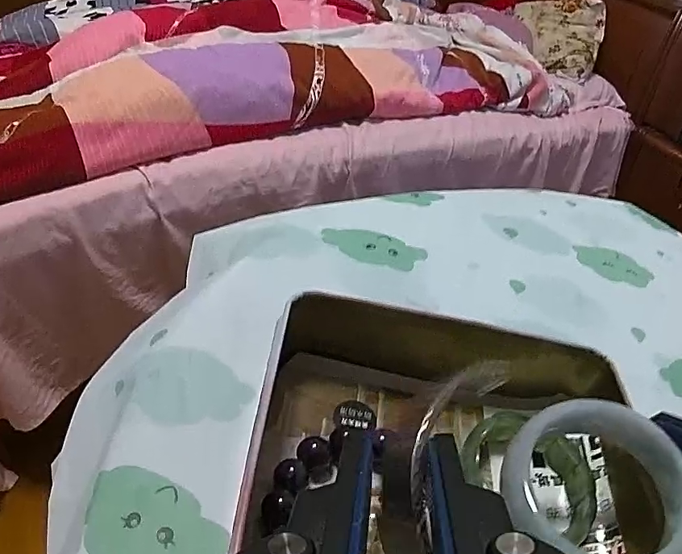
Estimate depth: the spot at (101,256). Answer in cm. 64.0
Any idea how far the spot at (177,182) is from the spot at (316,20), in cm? 63.0
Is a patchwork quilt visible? Yep.
